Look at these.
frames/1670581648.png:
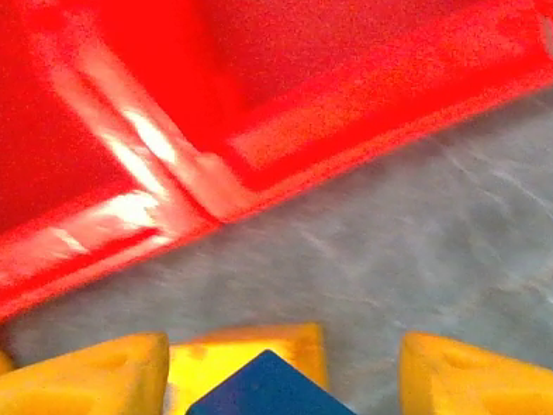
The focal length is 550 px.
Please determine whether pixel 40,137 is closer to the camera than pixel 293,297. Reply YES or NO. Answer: NO
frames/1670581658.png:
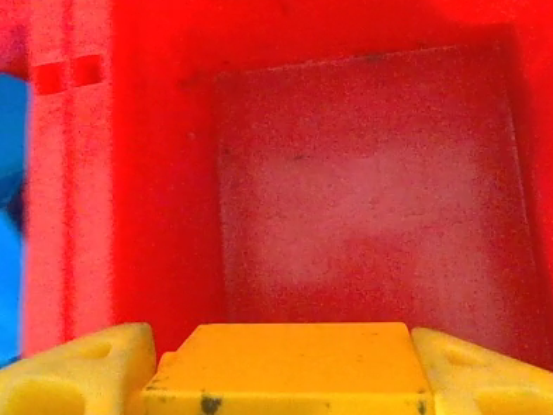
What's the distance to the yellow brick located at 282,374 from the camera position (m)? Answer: approx. 0.073 metres
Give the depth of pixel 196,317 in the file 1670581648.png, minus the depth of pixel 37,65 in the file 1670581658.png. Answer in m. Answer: 0.087 metres
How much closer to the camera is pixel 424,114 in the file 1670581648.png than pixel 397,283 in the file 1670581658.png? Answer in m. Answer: 0.028 metres
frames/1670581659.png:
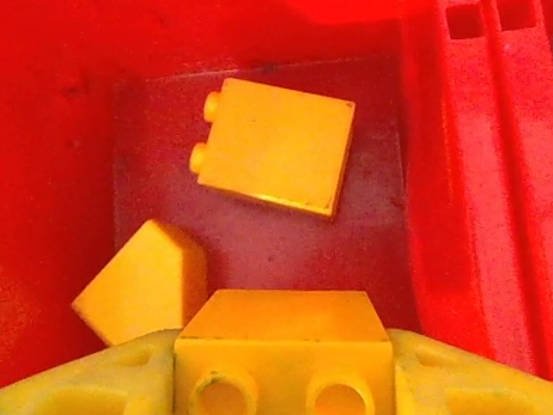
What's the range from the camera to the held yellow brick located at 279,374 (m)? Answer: approx. 0.081 metres
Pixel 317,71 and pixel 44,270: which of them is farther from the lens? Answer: pixel 317,71
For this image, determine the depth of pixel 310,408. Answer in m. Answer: approx. 0.080 metres
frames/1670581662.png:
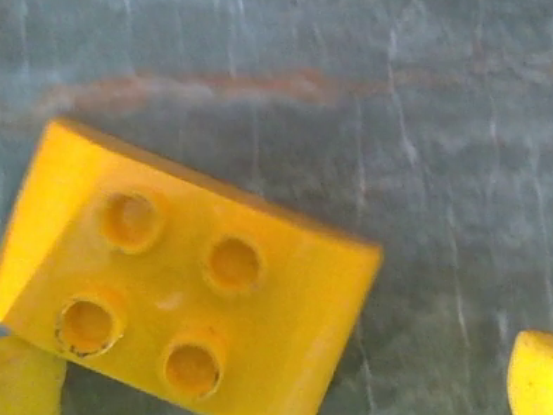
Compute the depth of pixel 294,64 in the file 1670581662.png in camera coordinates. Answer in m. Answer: approx. 0.097 metres
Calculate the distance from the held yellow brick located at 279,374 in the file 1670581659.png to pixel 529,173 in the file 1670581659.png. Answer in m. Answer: approx. 0.057 metres
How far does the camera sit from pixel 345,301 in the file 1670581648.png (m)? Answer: approx. 0.186 metres
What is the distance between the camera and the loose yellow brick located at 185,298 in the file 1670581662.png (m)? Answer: approx. 0.083 metres
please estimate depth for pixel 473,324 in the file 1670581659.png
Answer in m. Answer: approx. 0.105 metres
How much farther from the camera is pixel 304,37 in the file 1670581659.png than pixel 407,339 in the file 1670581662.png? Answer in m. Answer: 0.059 metres
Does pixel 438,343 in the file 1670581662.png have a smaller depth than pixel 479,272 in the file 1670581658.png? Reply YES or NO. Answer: YES
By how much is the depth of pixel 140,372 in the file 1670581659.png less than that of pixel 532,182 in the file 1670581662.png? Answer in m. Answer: 0.021 metres
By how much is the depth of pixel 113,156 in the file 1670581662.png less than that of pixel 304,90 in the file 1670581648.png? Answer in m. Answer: 0.062 metres
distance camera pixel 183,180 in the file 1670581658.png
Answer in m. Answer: approx. 0.153 metres
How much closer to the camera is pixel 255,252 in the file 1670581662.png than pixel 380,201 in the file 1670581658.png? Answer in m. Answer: 0.095 metres
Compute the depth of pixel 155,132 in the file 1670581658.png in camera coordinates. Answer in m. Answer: approx. 0.135 metres
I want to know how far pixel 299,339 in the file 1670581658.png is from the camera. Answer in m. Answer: approx. 0.085 metres
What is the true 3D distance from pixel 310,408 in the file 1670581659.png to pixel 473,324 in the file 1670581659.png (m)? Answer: approx. 0.041 metres
